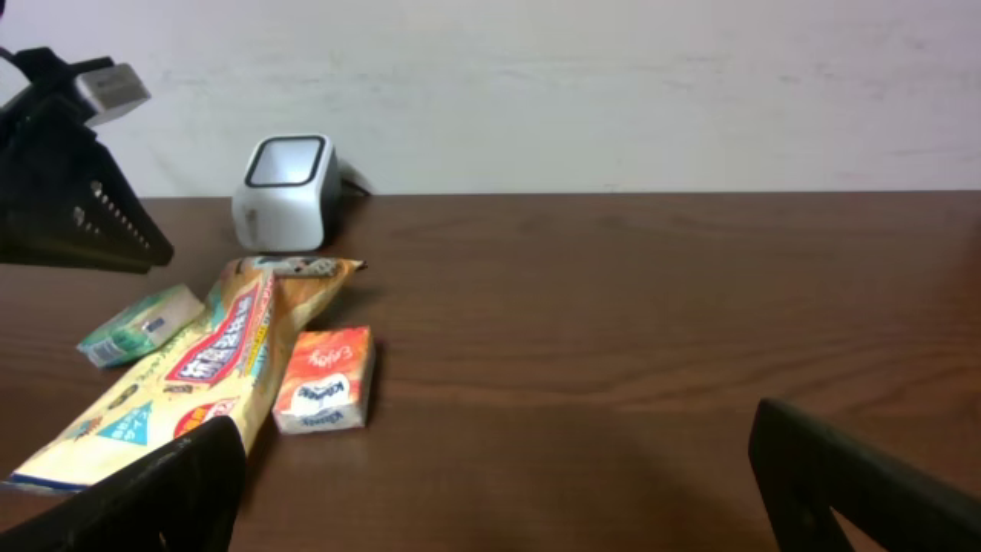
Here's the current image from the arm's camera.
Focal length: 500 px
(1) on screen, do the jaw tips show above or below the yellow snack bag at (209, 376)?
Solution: Below.
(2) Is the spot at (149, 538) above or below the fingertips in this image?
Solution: Below.
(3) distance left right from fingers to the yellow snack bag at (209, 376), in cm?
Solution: Left: 17.0cm.
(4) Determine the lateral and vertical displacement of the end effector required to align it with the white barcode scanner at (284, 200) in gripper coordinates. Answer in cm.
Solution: Left: 19.5cm, then down: 6.1cm.
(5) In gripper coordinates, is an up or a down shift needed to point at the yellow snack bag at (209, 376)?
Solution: Down.
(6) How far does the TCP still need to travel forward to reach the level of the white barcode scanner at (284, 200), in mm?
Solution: About 387mm.
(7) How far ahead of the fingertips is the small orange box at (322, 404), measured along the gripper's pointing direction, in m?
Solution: About 0.159m.
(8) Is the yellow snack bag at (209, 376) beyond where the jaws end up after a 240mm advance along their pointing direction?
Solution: No.
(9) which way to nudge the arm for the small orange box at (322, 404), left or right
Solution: Left.
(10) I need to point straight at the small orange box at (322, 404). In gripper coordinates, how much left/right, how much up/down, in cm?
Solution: Left: 9.6cm, then down: 11.7cm.
